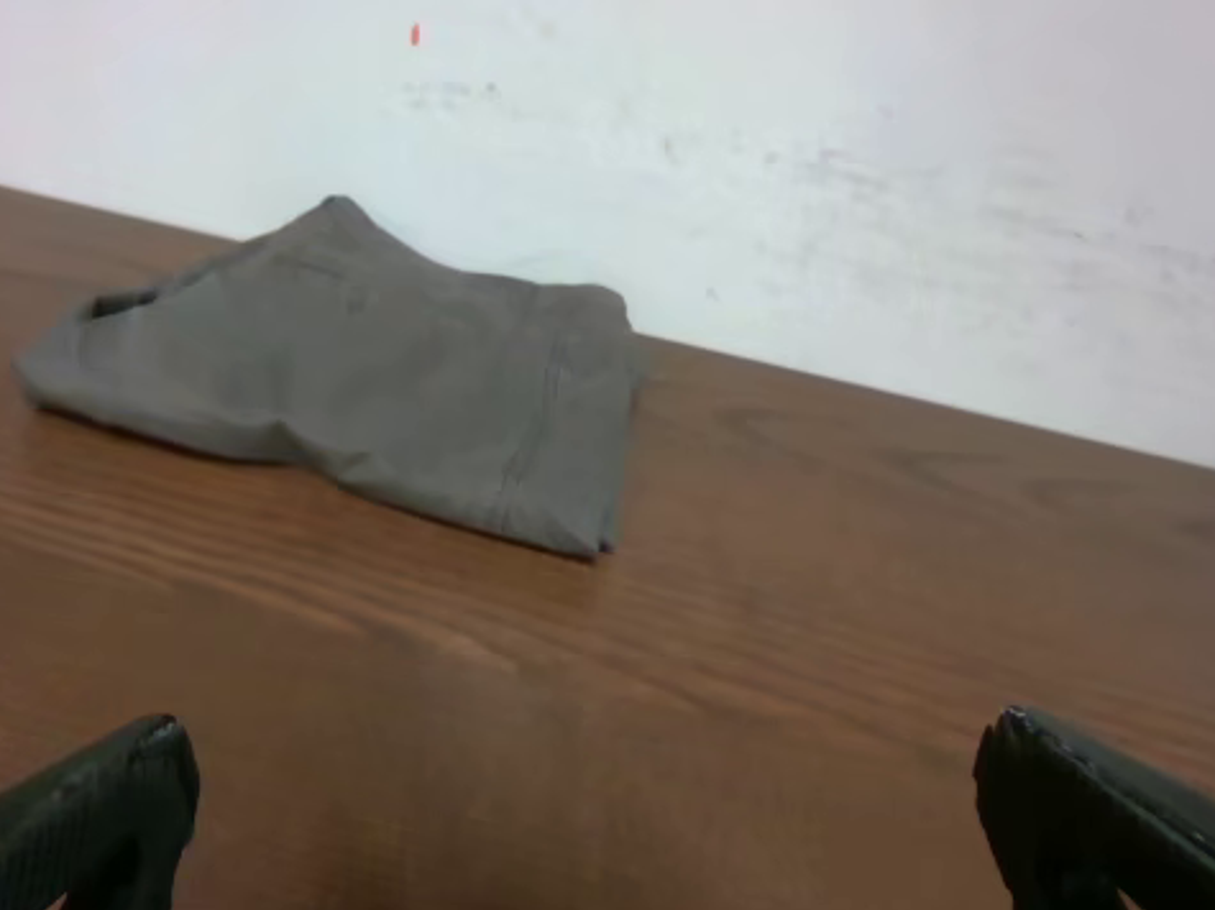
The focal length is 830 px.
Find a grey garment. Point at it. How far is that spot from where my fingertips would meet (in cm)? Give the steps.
Where the fingertips would meet: at (580, 755), depth ≈ 9.5 cm
Grey garment: at (359, 361), depth ≈ 41.0 cm
Ahead = object depth − fingertip depth = 41.0 − 9.5 = 31.5 cm
Right of the fingertips ≈ -11.2 cm
Down from the fingertips ≈ -8.3 cm
Straight-line distance = √(ahead² + right² + down²) = √(31.5² + (-11.2)² + (-8.3)²) = 34.4 cm
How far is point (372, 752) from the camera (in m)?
0.277
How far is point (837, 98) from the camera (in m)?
0.502
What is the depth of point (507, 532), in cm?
37.5
